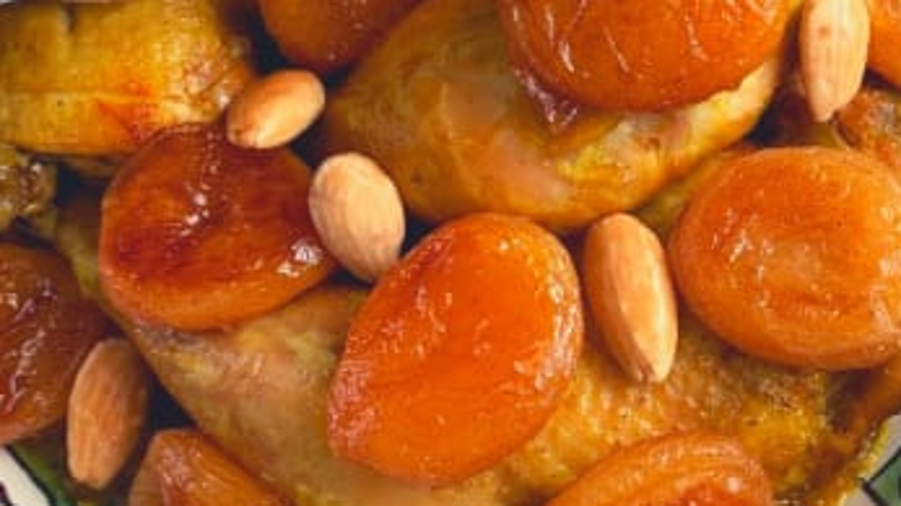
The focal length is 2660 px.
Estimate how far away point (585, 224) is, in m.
0.396
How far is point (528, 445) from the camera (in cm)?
38.8
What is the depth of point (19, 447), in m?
0.412
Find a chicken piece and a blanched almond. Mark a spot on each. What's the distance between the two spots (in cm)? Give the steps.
Chicken piece: at (497, 502), depth ≈ 39.0 cm
Blanched almond: at (632, 294), depth ≈ 38.7 cm
Offset in the image plane ≈ 3.7 cm
Depth offset = 39.0 - 38.7 = 0.3 cm
Total distance = √(offset in the image plane² + depth offset²) = √(3.7² + 0.3²) = 3.7 cm
